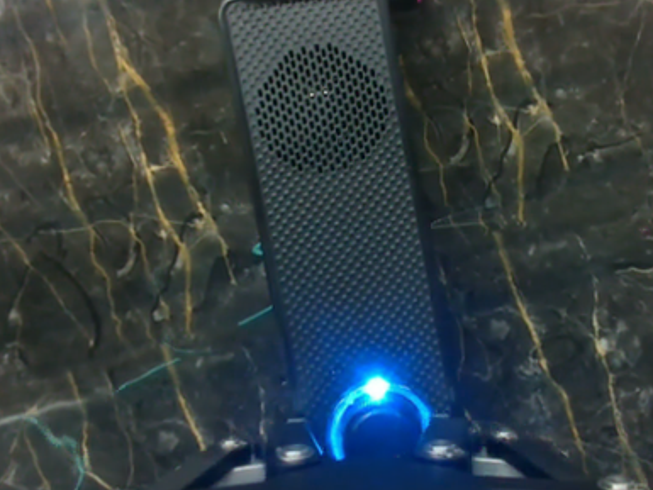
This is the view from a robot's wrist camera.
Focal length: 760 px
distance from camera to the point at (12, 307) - 13 in
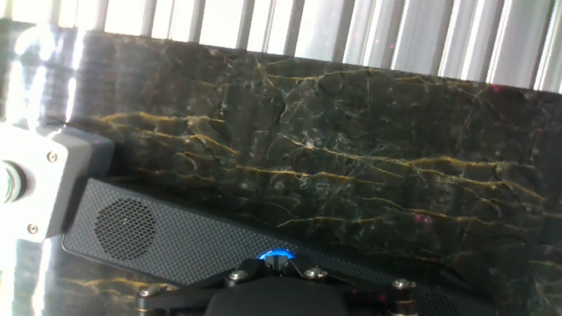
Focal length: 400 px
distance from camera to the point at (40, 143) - 10 in
